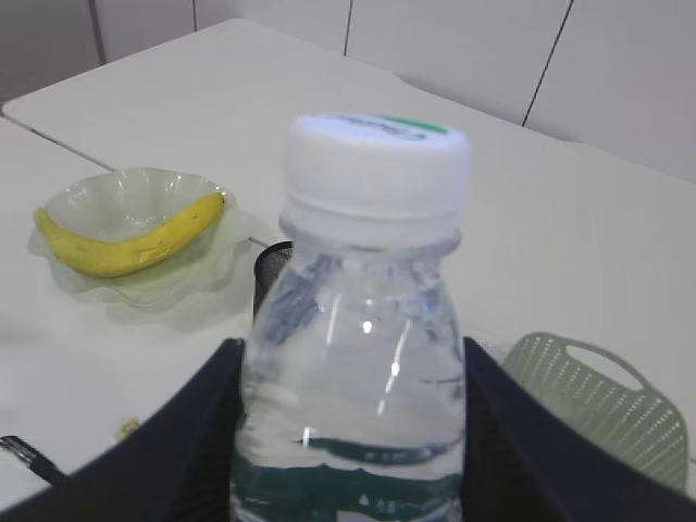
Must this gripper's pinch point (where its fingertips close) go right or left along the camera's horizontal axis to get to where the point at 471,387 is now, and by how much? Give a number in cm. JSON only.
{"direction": "right", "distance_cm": 2.3}

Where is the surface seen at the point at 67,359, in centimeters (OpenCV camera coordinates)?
(-26.8, 11.3, 51.1)

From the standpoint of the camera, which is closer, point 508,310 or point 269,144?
point 508,310

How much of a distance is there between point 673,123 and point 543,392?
2.135 ft

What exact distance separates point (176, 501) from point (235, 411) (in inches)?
1.25

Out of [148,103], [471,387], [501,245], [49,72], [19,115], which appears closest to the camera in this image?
[471,387]

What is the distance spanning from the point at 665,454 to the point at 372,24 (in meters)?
0.934

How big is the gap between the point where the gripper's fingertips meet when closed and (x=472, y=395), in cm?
3.5

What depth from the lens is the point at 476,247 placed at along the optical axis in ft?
2.412

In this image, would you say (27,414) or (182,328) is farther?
(182,328)

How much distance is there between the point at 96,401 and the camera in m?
0.482

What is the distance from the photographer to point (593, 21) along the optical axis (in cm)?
91.0

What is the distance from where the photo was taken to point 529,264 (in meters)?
0.721

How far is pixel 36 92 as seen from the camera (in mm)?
879

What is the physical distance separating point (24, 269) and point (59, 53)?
1.171m

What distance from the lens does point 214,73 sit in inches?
40.31

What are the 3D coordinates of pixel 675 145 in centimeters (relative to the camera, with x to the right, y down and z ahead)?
(57.4, -16.7, 94.8)

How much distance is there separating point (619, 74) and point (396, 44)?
16.73 inches

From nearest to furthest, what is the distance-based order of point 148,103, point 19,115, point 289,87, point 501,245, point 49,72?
1. point 501,245
2. point 19,115
3. point 148,103
4. point 289,87
5. point 49,72

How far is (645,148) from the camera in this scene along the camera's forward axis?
0.974 meters

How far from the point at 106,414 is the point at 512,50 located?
890 mm

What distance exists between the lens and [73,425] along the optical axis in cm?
46.2

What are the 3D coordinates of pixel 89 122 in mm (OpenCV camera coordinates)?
(-406, -183, 838)

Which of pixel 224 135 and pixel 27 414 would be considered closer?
pixel 27 414

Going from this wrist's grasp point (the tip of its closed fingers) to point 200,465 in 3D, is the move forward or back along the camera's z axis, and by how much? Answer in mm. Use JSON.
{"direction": "back", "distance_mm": 41}

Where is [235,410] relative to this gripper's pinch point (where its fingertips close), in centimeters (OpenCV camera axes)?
(-2.0, 0.6, -2.1)

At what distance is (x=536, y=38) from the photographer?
963 mm
